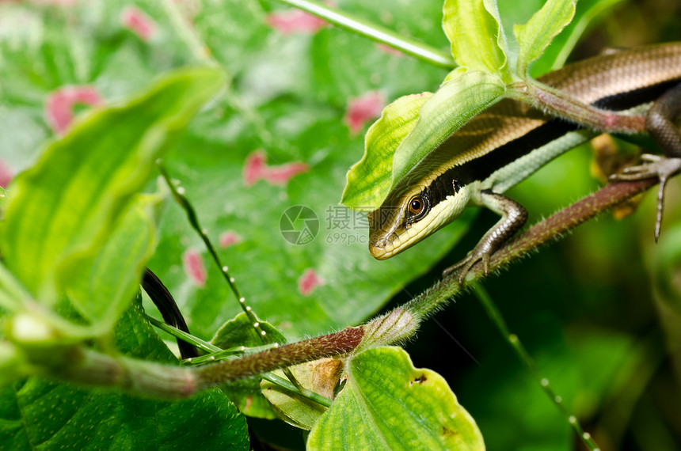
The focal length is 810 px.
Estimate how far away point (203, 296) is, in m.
0.22
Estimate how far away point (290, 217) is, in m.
0.23
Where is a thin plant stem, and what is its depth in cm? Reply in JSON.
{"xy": [222, 269], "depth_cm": 16.3}
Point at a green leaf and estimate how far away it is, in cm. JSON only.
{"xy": [394, 408], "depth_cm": 15.0}
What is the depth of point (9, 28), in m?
0.24
